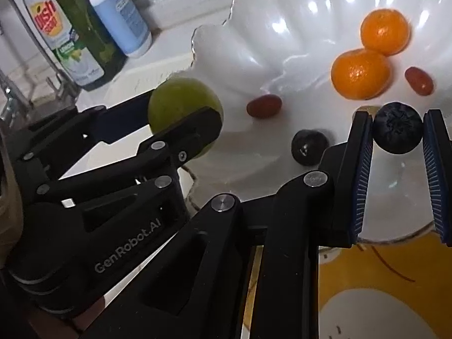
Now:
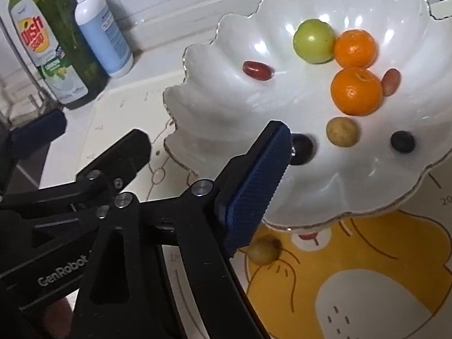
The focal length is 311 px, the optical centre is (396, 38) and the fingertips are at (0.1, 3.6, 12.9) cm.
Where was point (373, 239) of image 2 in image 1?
[388, 257]
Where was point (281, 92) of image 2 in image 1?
[300, 78]
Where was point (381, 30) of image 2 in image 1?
[416, 10]
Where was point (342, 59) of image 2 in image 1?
[369, 42]
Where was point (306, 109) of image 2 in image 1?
[326, 98]
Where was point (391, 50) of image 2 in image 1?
[426, 34]
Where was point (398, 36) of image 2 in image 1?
[435, 18]
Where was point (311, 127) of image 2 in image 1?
[328, 120]
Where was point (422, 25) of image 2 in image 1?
out of view
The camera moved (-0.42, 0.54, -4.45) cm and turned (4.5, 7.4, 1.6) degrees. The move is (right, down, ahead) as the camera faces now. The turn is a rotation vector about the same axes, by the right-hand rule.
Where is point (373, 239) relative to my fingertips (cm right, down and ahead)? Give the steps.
In image 1: (388, 257)
Lens distortion: too large to triangulate
Depth ≈ 19.9 cm
Right of the camera ≈ -1.8 cm
Down from the camera ≈ 15.3 cm
Offset = (right, down, depth) − fingertips = (-1.8, 15.3, 19.9) − (0.1, 3.6, 12.9) = (-1.9, 11.7, 7.0) cm
Would closing now pinch that exact spot? no
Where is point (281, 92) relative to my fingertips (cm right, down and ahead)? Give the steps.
In image 1: (300, 78)
Lens distortion: too large to triangulate
Depth ≈ 31.4 cm
Right of the camera ≈ -12.3 cm
Down from the camera ≈ 5.9 cm
Offset = (right, down, depth) − fingertips = (-12.3, 5.9, 31.4) − (0.1, 3.6, 12.9) = (-12.4, 2.3, 18.5) cm
Would closing now pinch that exact spot? no
